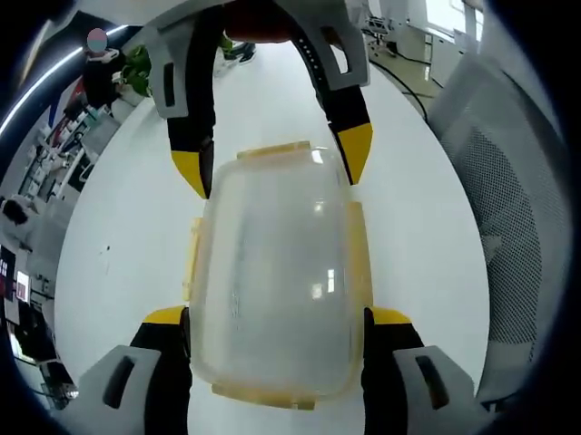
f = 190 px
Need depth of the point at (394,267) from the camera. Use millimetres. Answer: 156
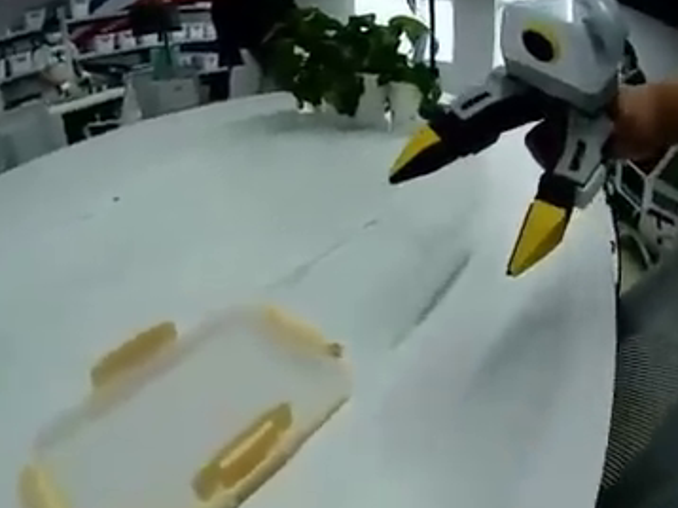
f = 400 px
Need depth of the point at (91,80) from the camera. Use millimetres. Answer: 3670
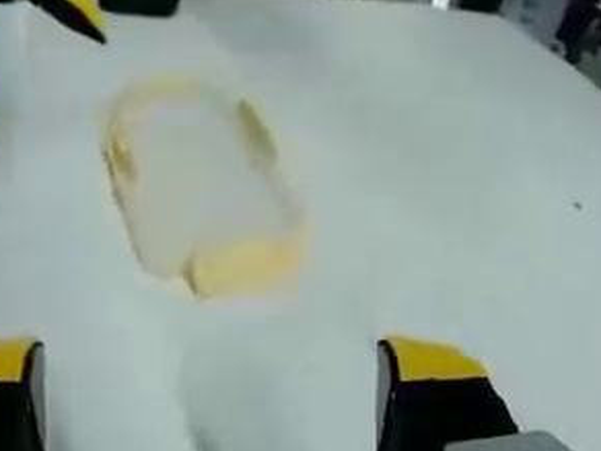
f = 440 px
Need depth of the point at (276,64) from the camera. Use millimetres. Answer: 433
